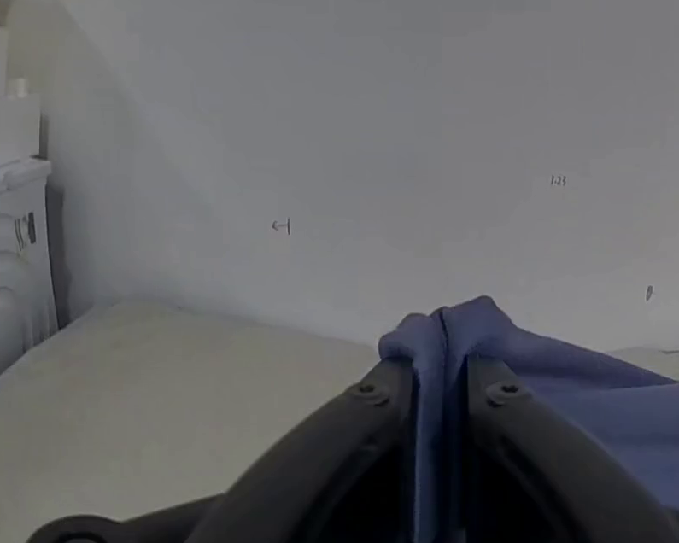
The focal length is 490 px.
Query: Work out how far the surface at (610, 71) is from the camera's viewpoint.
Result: Roughly 952mm from the viewpoint.
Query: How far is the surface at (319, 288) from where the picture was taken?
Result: The surface at (319, 288) sits about 1217mm away.
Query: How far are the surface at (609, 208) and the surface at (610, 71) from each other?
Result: About 349mm apart.
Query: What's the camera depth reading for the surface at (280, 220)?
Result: 1166mm, roughly.
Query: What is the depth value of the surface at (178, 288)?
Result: The camera is 1264mm from the surface at (178, 288).
